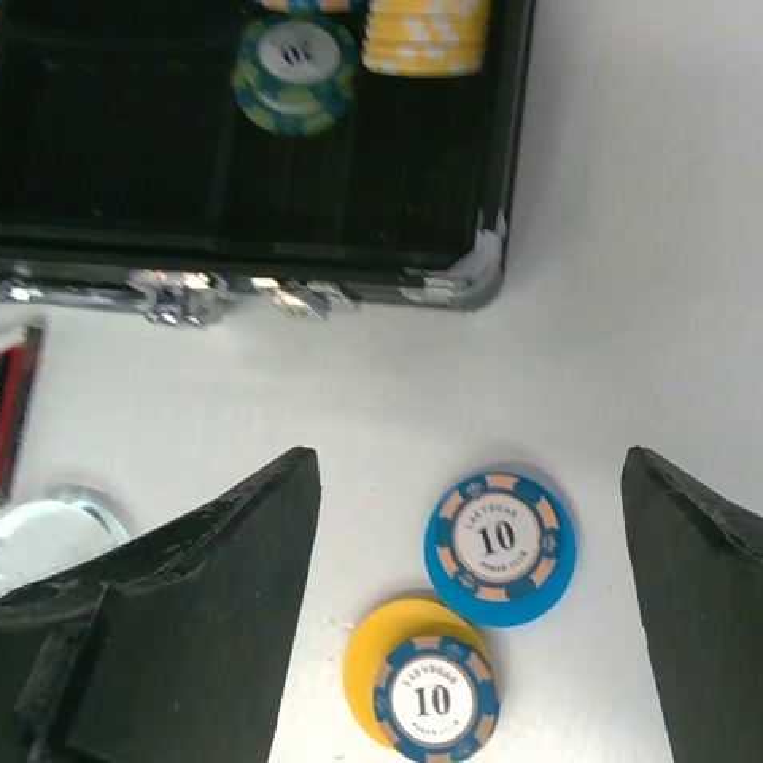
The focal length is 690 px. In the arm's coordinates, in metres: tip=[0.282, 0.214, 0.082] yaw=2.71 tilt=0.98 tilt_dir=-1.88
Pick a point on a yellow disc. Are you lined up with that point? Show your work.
Yellow disc: at (390, 639)
Spot straight below the gripper: (515, 450)
Error right in the image ≈ -0.041 m
Error up in the image ≈ -0.062 m
Image right, in the arm's axes = (cos(yaw), sin(yaw)) = (cos(2.71), sin(2.71)) = (-0.908, 0.418)
Image up, in the arm's axes = (-sin(yaw), cos(yaw)) = (-0.418, -0.908)
Move = error right × image right + error up × image up = -0.041 × (-0.908, 0.418) + (-0.062) × (-0.418, -0.908) = (0.063, 0.039) m
Goal = tip + move = (0.282, 0.214) + (0.063, 0.039) = (0.345, 0.253) m
Length of the move = √(0.063² + 0.039²) = 0.074 m
Lined up (within 0.02 m)? 0.074 ≥ 0.02, so no
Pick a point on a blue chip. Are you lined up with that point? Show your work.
Blue chip: at (499, 536)
Spot straight below the gripper: (515, 450)
Error right in the image ≈ -0.004 m
Error up in the image ≈ -0.027 m
Image right, in the arm's axes = (cos(yaw), sin(yaw)) = (cos(2.71), sin(2.71)) = (-0.908, 0.418)
Image up, in the arm's axes = (-sin(yaw), cos(yaw)) = (-0.418, -0.908)
Move = error right × image right + error up × image up = -0.004 × (-0.908, 0.418) + (-0.027) × (-0.418, -0.908) = (0.015, 0.023) m
Goal = tip + move = (0.282, 0.214) + (0.015, 0.023) = (0.297, 0.237) m
Length of the move = √(0.015² + 0.023²) = 0.027 m
Lined up (within 0.02 m)? 0.027 ≥ 0.02, so no
